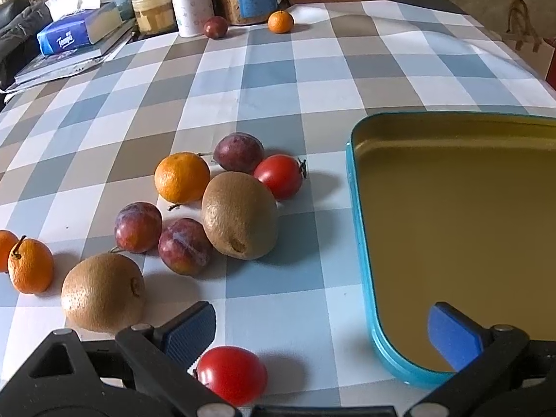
Q1. If every pixel's x is replaced by image width minus x, does the brown kiwi at (239,208) then sit to the right or left of the plum at (139,222)? Return JSON.
A1. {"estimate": "left"}

Q2. Pushing the plum at (139,222) leftward: does that bring it nearer the image centre? Return JSON.
A2. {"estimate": "no"}

